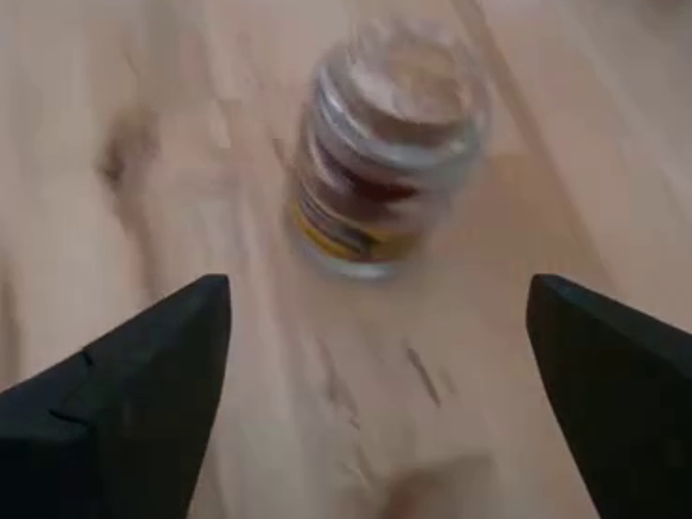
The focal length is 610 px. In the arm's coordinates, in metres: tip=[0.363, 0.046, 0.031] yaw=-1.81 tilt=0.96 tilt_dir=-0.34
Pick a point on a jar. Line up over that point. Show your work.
Jar: at (385, 150)
Spot straight below the gripper: (343, 387)
Error right in the image ≈ 0.000 m
Error up in the image ≈ 0.033 m
Image right, in the arm's axes = (cos(yaw), sin(yaw)) = (cos(-1.81), sin(-1.81)) = (-0.237, -0.972)
Image up, in the arm's axes = (-sin(yaw), cos(yaw)) = (0.972, -0.237)
Move = error right * image right + error up * image up = 0.000 * (-0.237, -0.972) + 0.033 * (0.972, -0.237) = (0.032, -0.008) m
New position = tip + move = (0.363, 0.046) + (0.032, -0.008) = (0.395, 0.038) m
Distance to move = sqrt(0.032^2 + (-0.008)^2) = 0.033 m
Lined up to begin with (within 0.02 m)? 0.033 >= 0.02, so no
